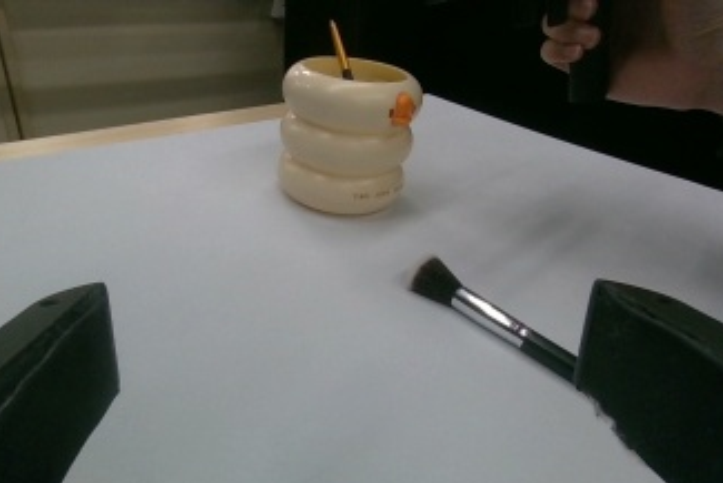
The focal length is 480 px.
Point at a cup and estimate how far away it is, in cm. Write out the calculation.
Location: (345, 130)
Opposite edges: (281, 131), (412, 141)
Size in pixels = sqrt((412 - 281)^2 + (141 - 131)^2) = 131 px
Actual size: about 9.5 cm
Distance = focal length * actual size / size in pixels = 480 * 9.5 / 131 = 34.8 cm
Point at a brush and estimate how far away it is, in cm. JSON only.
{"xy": [437, 283], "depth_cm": 28.5}
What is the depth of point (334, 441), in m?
0.20
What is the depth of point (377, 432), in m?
0.21
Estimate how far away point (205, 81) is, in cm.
168.2
